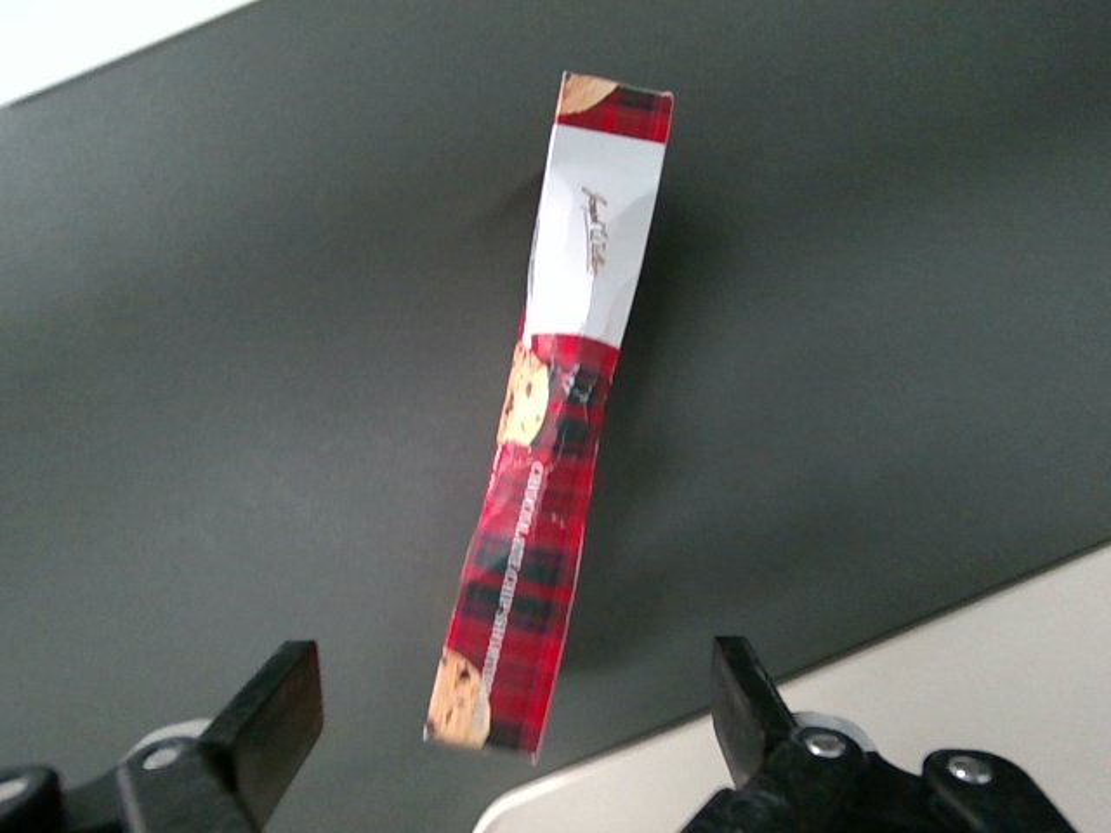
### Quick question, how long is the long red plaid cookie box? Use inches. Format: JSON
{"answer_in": 9.1}

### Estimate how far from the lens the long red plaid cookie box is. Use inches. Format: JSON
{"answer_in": 8.7}

